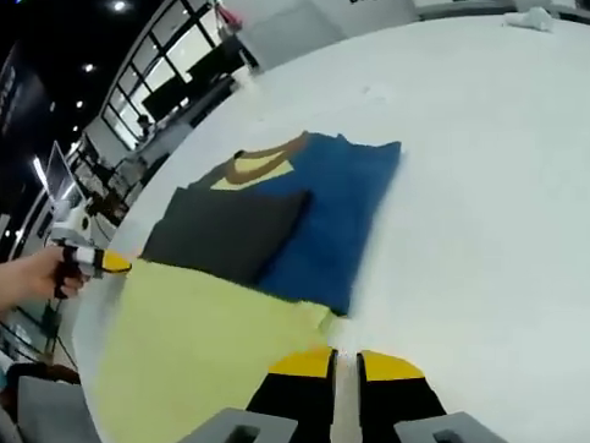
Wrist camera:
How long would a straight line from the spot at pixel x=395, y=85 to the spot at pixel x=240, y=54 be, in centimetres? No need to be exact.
Approximately 250 cm.

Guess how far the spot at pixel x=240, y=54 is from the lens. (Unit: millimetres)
Approximately 2173 mm.

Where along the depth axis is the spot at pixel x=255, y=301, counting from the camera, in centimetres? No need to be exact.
Approximately 18 cm.

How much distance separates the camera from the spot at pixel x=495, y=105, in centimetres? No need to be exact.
Approximately 18 cm.

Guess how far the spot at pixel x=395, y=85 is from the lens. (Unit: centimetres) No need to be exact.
Approximately 30 cm.

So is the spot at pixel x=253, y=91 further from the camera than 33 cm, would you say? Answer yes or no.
Yes.

